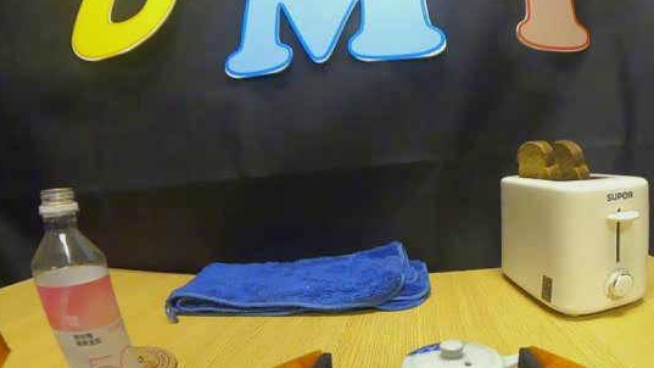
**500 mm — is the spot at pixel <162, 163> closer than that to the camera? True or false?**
false

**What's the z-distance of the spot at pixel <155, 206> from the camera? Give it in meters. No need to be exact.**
0.66

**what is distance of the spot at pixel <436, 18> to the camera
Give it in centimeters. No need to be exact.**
55

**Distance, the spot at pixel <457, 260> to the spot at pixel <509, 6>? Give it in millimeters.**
487

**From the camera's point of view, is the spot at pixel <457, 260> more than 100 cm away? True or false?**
false

